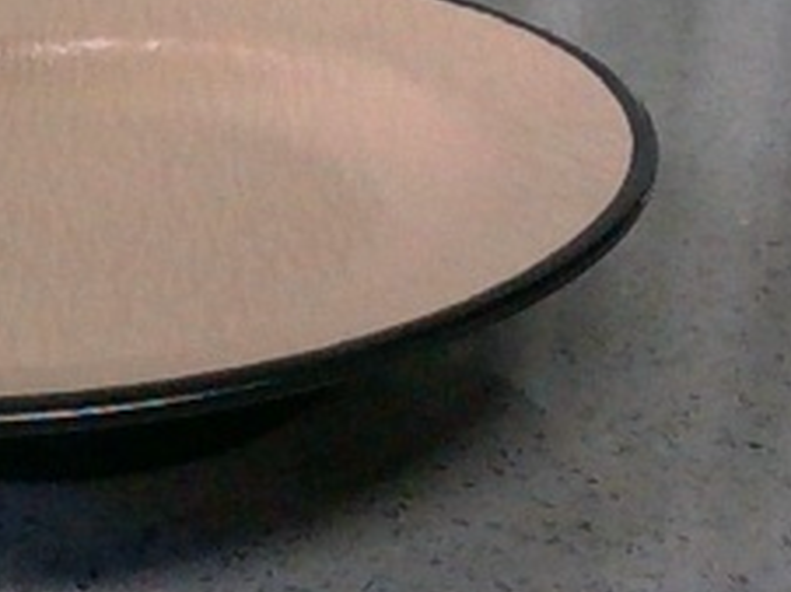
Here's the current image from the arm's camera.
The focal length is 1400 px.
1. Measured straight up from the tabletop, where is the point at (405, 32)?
~1.8 inches
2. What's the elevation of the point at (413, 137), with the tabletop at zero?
~1.3 inches
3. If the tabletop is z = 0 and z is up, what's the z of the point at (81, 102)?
~1.2 inches
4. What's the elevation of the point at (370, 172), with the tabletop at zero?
~1.0 inches
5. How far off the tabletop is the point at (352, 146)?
~1.1 inches
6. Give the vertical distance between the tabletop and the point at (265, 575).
~0.0 inches
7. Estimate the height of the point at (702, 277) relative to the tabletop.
~0.0 inches
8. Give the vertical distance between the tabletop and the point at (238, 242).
~0.8 inches
